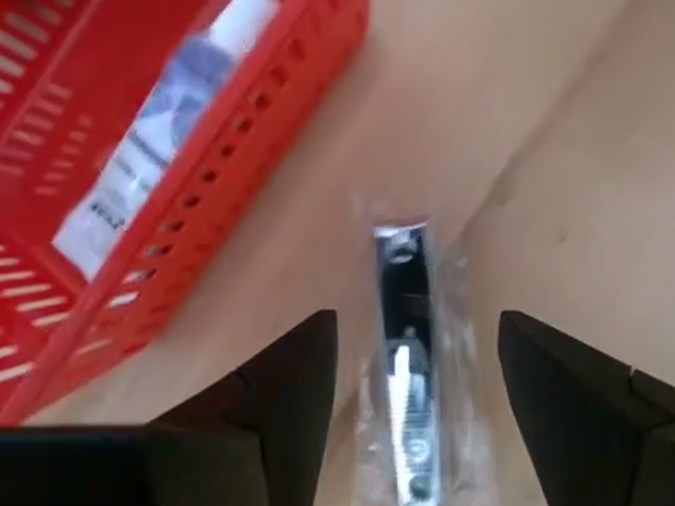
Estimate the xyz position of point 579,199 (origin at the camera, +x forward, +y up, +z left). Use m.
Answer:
(0.135, 0.016, -0.071)

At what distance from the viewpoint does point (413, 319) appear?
131mm

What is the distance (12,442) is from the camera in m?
0.04

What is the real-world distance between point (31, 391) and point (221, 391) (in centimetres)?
6.2

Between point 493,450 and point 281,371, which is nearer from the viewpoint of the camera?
point 281,371

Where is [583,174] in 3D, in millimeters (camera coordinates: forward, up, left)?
(135, 23, -72)

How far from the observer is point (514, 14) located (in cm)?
14.2

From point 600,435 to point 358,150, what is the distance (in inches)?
4.25

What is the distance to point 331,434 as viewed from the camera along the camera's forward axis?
146mm

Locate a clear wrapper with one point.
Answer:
(402, 358)

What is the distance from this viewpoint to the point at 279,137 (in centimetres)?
14.0

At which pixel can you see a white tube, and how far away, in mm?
(146,168), 145 mm

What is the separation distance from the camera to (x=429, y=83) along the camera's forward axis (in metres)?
0.15

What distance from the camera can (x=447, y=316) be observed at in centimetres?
14.1

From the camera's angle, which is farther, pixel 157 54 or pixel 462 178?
pixel 157 54

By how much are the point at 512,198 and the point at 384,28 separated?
0.220ft

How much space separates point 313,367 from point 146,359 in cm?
9.8

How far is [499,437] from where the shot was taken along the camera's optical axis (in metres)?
0.14

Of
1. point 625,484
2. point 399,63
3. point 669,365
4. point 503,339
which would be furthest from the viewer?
point 399,63
